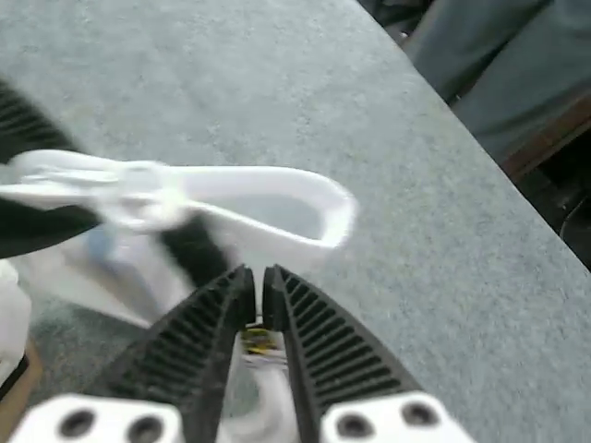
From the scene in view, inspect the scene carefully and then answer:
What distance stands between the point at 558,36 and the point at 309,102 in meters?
0.587

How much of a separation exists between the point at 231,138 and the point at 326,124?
0.356 ft

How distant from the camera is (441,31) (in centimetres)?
86.2

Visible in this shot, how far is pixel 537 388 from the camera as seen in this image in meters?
0.378

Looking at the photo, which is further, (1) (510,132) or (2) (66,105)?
(1) (510,132)

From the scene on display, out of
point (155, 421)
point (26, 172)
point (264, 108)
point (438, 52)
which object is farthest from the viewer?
point (438, 52)

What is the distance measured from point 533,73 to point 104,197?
90.9cm

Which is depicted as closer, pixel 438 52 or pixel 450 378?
pixel 450 378

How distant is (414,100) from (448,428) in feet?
1.597

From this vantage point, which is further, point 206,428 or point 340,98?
point 340,98

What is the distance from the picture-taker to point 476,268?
0.420 metres

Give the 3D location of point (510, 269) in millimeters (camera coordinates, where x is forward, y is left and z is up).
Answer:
(430, -225, -53)

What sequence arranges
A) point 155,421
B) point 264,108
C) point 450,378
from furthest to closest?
1. point 264,108
2. point 450,378
3. point 155,421

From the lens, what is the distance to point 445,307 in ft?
1.281

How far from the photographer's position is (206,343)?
0.310 feet

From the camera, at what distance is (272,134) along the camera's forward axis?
0.431m

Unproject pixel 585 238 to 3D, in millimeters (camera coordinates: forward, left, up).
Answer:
(1525, -1073, -79)

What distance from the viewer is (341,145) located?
17.59 inches

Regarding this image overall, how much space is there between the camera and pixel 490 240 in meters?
0.441

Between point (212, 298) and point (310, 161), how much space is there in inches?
12.94

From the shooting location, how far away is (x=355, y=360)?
0.090 metres

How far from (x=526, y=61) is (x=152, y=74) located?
0.736m

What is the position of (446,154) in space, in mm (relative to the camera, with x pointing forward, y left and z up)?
(480, -179, 71)
